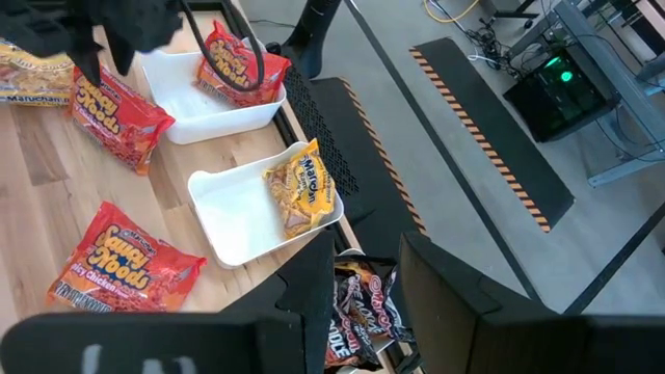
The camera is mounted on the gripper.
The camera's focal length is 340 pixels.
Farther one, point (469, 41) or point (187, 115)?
point (469, 41)

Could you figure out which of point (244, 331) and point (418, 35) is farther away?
point (418, 35)

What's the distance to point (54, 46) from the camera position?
30.6cm

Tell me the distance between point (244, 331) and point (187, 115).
58.9cm

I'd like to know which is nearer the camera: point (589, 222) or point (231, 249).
point (231, 249)

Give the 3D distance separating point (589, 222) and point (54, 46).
278.5cm

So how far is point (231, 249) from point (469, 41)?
268.0cm

